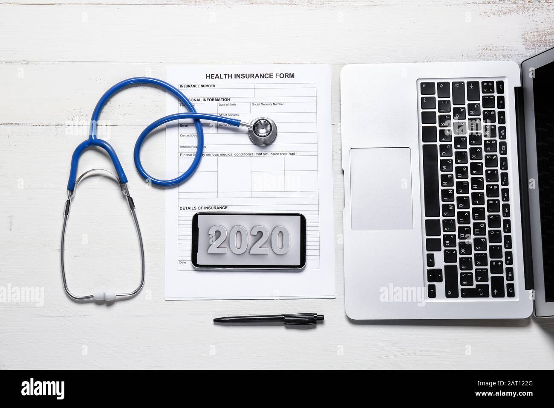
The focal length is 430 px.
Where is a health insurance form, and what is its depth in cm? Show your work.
Location: (251, 174)
Edge pixels: (246, 297), (256, 66)
Span in pixels = √((256 − 246)² + (297 − 66)²) = 231 px
Real span ≈ 30.0 cm
Distance = focal length × real span ÷ span in pixels = 430 × 30.0 ÷ 231 = 55.8 cm
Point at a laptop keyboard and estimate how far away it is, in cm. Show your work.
Location: (465, 190)
Edge pixels: (461, 80), (471, 298)
Span in pixels = √((471 − 461)² + (298 − 80)²) = 218 px
Real span ≈ 27.0 cm
Distance = focal length × real span ÷ span in pixels = 430 × 27.0 ÷ 218 = 53.3 cm
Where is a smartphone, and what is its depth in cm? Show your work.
Location: (248, 240)
Edge pixels: (193, 240), (304, 240)
Span in pixels = 304 − 193 = 111 px
Real span ≈ 14.2 cm
Distance = focal length × real span ÷ span in pixels = 430 × 14.2 ÷ 111 = 55.0 cm
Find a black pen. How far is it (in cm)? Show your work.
Location: (274, 319)
Edge pixels: (213, 319), (324, 317)
Span in pixels = √((324 − 213)² + (319 − 317)²) = 111 px
Real span ≈ 13.8 cm
Distance = focal length × real span ÷ span in pixels = 430 × 13.8 ÷ 111 = 53.5 cm
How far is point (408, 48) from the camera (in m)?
0.57
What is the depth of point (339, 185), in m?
0.55
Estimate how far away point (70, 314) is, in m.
0.54
